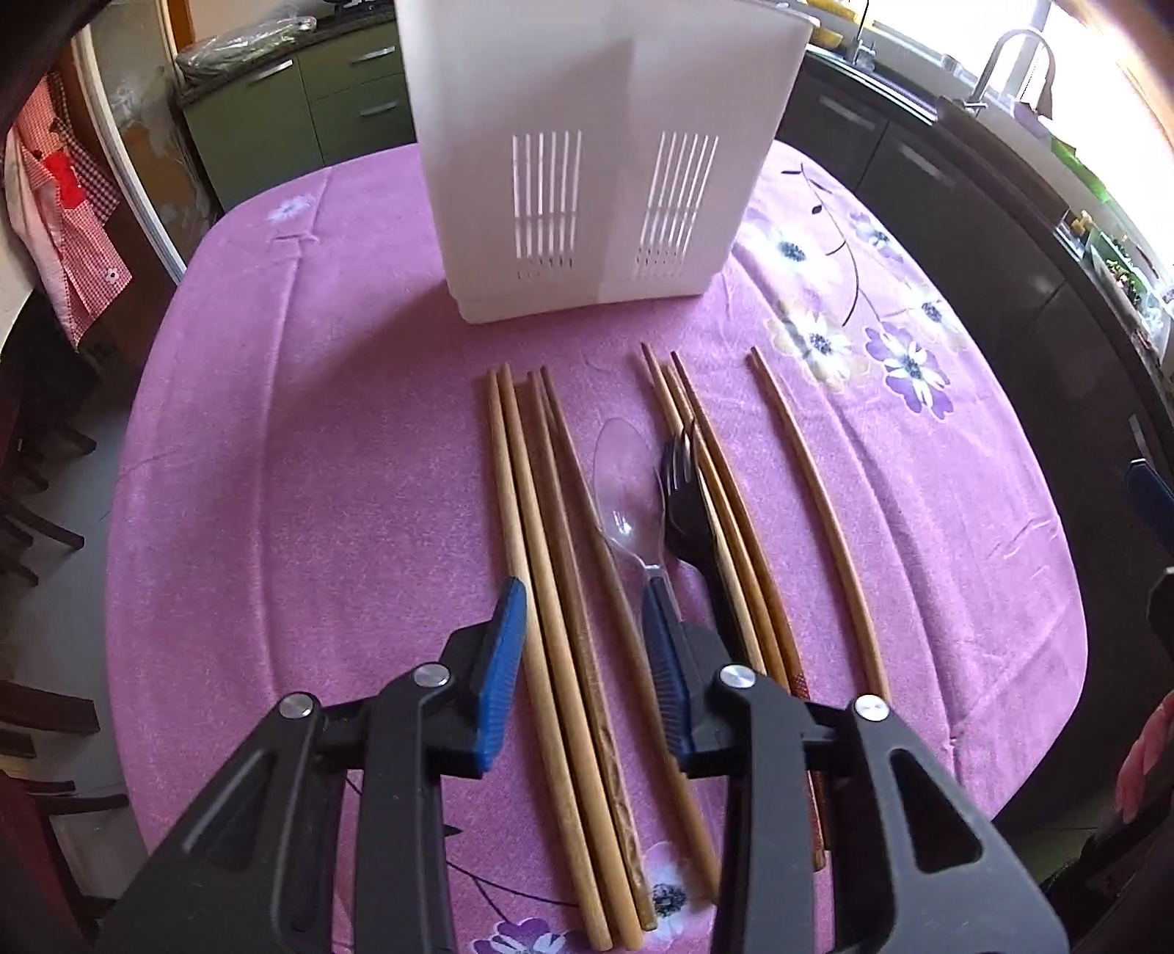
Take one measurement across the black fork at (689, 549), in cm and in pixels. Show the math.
Actual size ≈ 1.7 cm
Endpoints: (672, 553), (716, 543)
Size in pixels = sqrt((716 - 672)^2 + (553 - 543)^2) = 45 px
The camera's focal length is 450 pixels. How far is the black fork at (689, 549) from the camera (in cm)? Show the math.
Depth = focal length * actual size / size in pixels = 450 * 1.7 / 45 = 17.0 cm
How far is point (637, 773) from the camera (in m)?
0.131
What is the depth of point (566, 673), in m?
0.141
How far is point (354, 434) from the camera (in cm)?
17.5
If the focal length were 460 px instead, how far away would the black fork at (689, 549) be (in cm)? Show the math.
Depth = focal length * actual size / size in pixels = 460 * 1.7 / 45 = 17.4 cm
